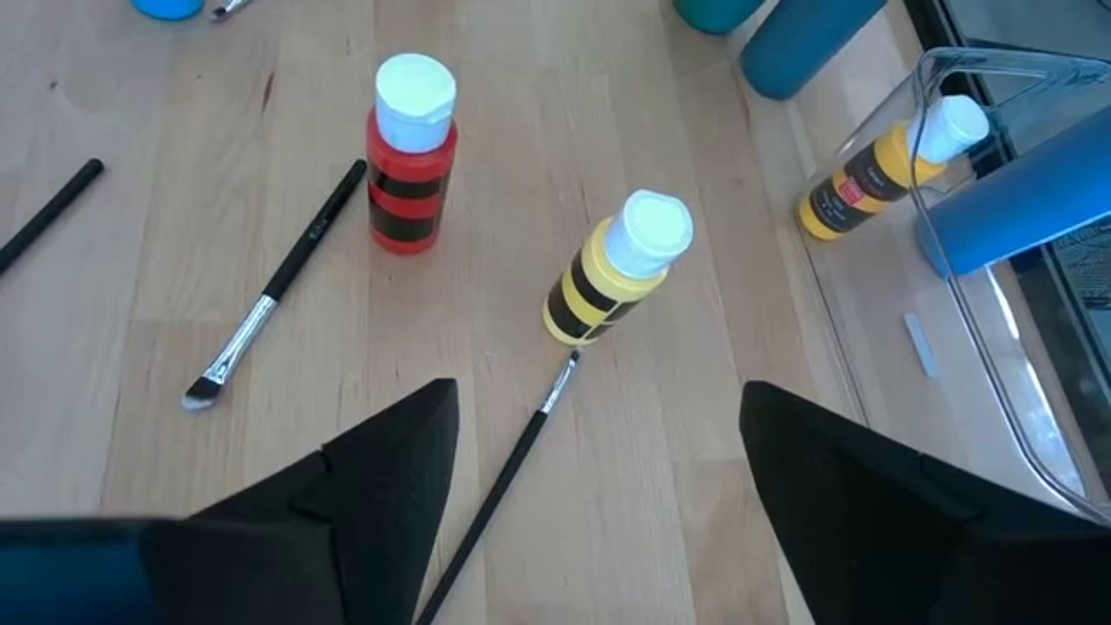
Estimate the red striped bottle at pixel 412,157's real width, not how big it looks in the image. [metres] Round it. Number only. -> 0.03
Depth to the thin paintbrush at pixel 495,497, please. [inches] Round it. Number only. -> 10
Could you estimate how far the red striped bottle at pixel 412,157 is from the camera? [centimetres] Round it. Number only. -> 21
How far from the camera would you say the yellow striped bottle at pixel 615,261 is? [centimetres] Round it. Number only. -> 21
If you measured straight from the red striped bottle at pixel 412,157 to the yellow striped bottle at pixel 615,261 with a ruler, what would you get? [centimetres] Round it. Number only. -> 8
